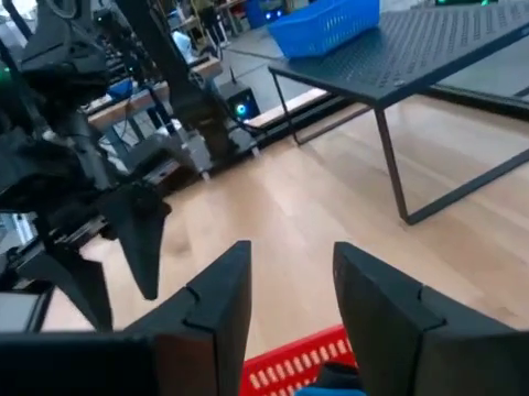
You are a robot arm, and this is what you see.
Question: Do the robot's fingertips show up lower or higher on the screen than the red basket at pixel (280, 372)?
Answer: Higher.

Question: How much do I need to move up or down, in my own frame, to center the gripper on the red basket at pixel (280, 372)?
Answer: Down by 16.1 cm.

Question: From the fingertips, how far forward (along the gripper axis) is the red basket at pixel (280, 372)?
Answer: 10.8 cm.

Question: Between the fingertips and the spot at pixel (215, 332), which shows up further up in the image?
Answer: The fingertips.

